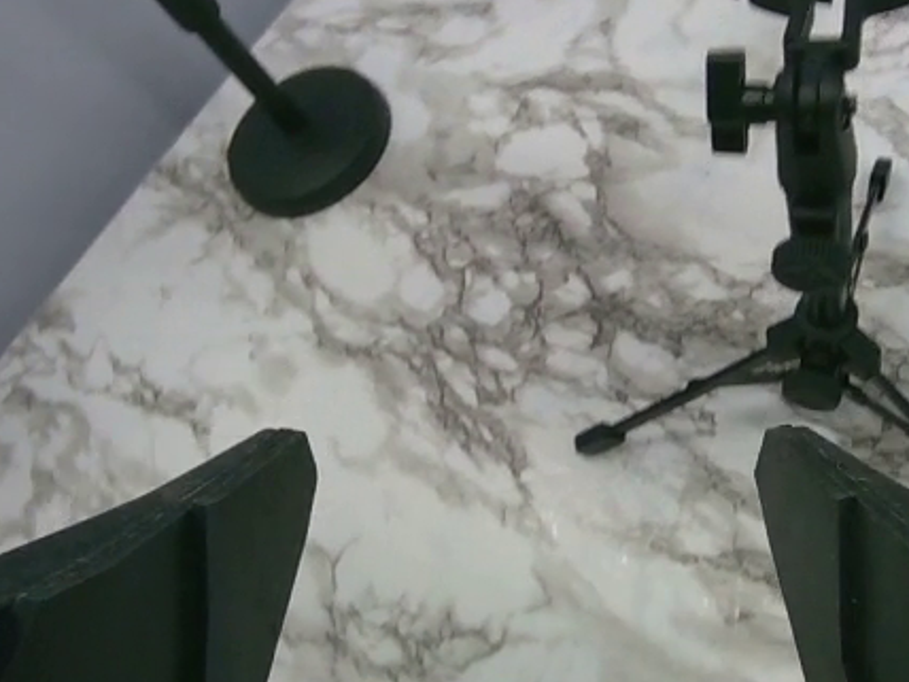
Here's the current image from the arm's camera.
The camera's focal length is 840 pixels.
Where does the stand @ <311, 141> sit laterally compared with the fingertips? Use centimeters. Left by 14.8 centimeters.
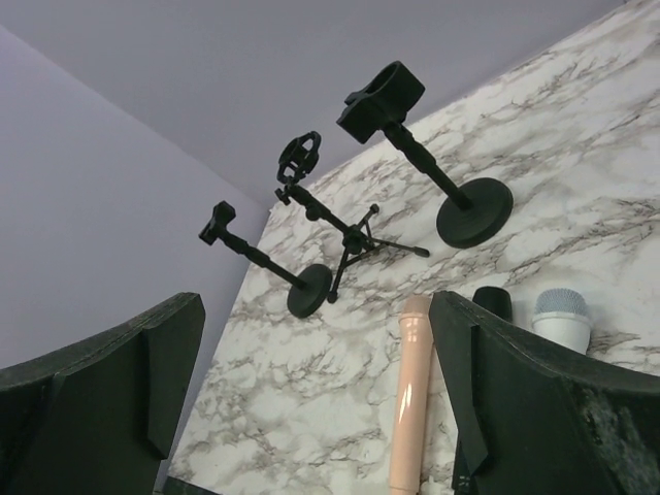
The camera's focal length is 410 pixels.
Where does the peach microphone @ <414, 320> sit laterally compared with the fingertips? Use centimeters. Right by 10.3 centimeters.
